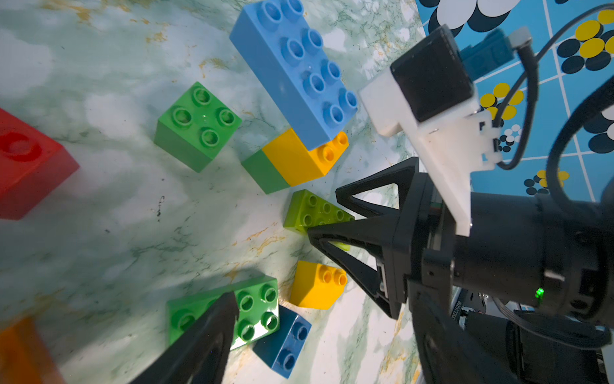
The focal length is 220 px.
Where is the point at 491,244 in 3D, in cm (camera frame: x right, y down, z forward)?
(9.6, 2.5, 11.2)

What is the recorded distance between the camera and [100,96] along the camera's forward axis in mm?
133

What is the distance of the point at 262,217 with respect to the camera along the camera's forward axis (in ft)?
0.600

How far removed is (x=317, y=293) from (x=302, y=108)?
13.2 centimetres

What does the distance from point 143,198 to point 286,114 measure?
4.00 inches

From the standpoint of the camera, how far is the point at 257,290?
0.505ft

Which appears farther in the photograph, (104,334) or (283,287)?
(283,287)

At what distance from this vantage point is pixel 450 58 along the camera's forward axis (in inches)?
3.38

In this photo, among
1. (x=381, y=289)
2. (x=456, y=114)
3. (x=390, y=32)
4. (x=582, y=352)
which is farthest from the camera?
(x=390, y=32)

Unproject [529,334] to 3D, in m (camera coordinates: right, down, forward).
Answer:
(0.271, 0.163, 0.264)

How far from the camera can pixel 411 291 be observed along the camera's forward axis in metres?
0.116

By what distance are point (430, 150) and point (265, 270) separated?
141 millimetres

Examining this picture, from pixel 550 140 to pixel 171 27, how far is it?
0.638 m

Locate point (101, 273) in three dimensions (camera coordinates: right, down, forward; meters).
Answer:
(-0.108, 0.040, 0.127)

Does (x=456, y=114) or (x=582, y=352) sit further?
(x=582, y=352)

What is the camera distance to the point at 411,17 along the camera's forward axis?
1.367 feet

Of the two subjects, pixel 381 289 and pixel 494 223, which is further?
pixel 381 289

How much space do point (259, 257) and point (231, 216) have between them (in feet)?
0.123

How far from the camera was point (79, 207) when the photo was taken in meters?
0.125

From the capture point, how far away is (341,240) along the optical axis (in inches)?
5.77

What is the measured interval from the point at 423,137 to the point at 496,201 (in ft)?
0.203

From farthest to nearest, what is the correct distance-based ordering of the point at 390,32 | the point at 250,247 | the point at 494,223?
the point at 390,32, the point at 250,247, the point at 494,223

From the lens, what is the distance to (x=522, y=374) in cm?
25.4
